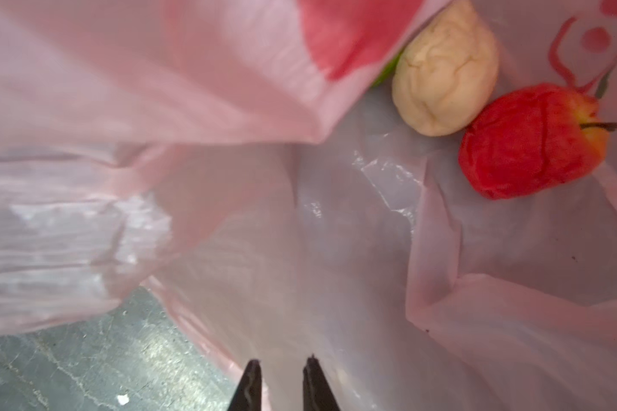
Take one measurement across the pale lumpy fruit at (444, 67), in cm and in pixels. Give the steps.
True span ≈ 6.4 cm
Edge pixels: (414, 38), (484, 106)
Span in the image = √((484 − 414)² + (106 − 38)²) = 98 px
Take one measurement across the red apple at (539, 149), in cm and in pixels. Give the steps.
True span ≈ 6.3 cm
Edge pixels: (520, 89), (552, 186)
Span in the image = √((552 − 520)² + (186 − 89)²) = 102 px
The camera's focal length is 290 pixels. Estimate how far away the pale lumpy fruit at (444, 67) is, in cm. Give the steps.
Distance = focal length × true span / span in the image = 290 × 6.4 / 98 = 18.9 cm
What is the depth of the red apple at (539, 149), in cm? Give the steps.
Distance = focal length × true span / span in the image = 290 × 6.3 / 102 = 17.9 cm
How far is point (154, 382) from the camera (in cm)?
21.4
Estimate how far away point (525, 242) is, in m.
0.209
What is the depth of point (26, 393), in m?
0.219
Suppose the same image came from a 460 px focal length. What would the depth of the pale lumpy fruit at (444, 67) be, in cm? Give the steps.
Distance = focal length × true span / span in the image = 460 × 6.4 / 98 = 30.0 cm
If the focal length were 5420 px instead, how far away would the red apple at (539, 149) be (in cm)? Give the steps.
Distance = focal length × true span / span in the image = 5420 × 6.3 / 102 = 334.8 cm
